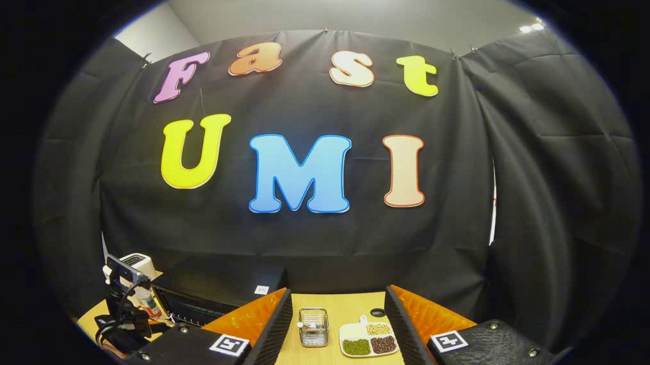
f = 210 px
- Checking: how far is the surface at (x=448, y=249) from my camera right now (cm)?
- The camera is 63 cm from the surface at (x=448, y=249).
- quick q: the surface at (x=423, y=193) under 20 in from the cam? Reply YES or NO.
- NO
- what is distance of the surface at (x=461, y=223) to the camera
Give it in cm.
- 62 cm or so.
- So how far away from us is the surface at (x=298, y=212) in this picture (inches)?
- It's 25 in away.
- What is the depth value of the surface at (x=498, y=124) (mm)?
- Maybe 549 mm.
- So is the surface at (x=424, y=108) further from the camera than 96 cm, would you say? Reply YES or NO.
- NO
